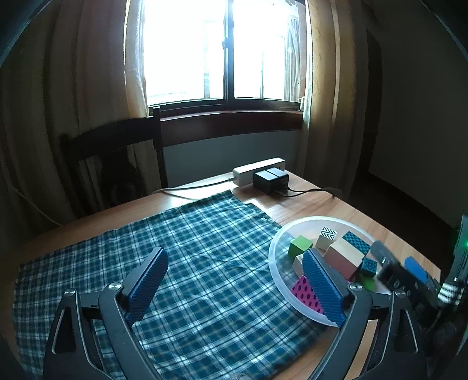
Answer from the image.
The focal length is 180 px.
How far does the plaid cloth lie from the point of view of this shot? (Unit: metres) Roughly is fine. Format: JSON
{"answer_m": 0.20}
Can you tell me whether the black adapter or the plain wooden block @ <342, 256> is closer to the camera? Format: JSON
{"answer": "plain wooden block"}
What's the z-distance of the teal checkered block @ <356, 242> from the camera? (Unit: metres) Roughly is fine. Format: JSON
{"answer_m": 0.26}
how wide the black adapter is? (Unit: metres) Roughly is fine. Format: JSON
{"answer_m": 0.10}
How far is it from the plain wooden block @ <342, 256> over to the black adapter @ <272, 180>? (Unit: metres) Roughly is fine. Format: JSON
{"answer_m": 0.27}
